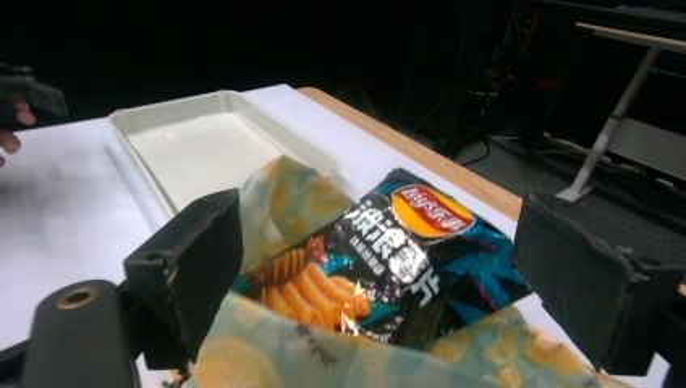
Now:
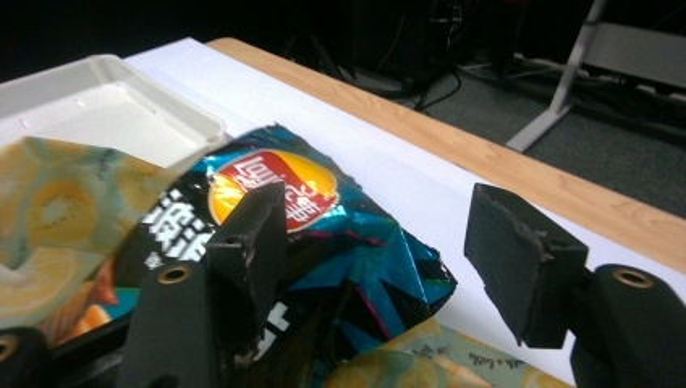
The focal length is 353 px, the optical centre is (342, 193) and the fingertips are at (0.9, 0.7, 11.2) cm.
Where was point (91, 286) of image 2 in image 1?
[304, 251]
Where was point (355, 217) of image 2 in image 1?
[486, 232]
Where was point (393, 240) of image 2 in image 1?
[506, 249]
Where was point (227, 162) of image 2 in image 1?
[397, 188]
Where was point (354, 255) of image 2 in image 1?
[477, 257]
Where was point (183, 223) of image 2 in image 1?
[378, 220]
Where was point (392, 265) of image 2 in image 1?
[502, 265]
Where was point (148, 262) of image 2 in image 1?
[351, 241]
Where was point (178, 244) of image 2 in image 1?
[374, 233]
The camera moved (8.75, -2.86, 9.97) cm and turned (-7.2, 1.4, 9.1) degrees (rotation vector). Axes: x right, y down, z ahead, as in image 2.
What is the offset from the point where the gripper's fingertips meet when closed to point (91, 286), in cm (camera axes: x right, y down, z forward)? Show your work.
Match in image 1: (304, 251)
Lens distortion: small
Corrected for the turn = (304, 251) rotated by (7.2, -1.4, -9.1) degrees = (302, 212)
Parallax in x = 302 - 91 = 211 px
Pixels from centre = 302 - 342 = -40 px
Depth = (focal length · move right - pixels from centre · move ahead) / parallax = (353 · 8.75 - (-40) · 9.97) / 211 = (3088.75 - (-398.8)) / 211 = 3487.55 / 211 = 16.5 cm
Right of the camera ≈ -11.9 cm
Down from the camera ≈ 4.4 cm
Offset = (right, down, depth) - fingertips = (-11.9, 4.4, 16.5) - (0.9, 0.7, 11.2) = (-12.8, 3.7, 5.3) cm
Between the fingers? no
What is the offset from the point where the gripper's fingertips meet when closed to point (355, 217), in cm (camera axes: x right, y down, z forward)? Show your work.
Match in image 1: (486, 232)
Lens distortion: small
Corrected for the turn = (486, 232) rotated by (7.2, -1.4, -9.1) degrees = (477, 165)
Parallax in x = 477 - 355 = 122 px
Pixels from centre = 477 - 342 = 135 px
Depth = (focal length · move right - pixels from centre · move ahead) / parallax = (353 · 8.75 - 135 · 9.97) / 122 = (3088.75 - 1345.95) / 122 = 1742.8 / 122 = 14.3 cm
Right of the camera = (x - centre x) · depth / focal length = (355 - 342) · 14.3 / 353 = 0.5 cm
Down from the camera = (y - centre y) · depth / focal length = (217 - 193) · 14.3 / 353 = 1.0 cm
Offset = (right, down, depth) - fingertips = (0.5, 1.0, 14.3) - (0.9, 0.7, 11.2) = (-0.4, 0.3, 3.1) cm
Between the fingers? no
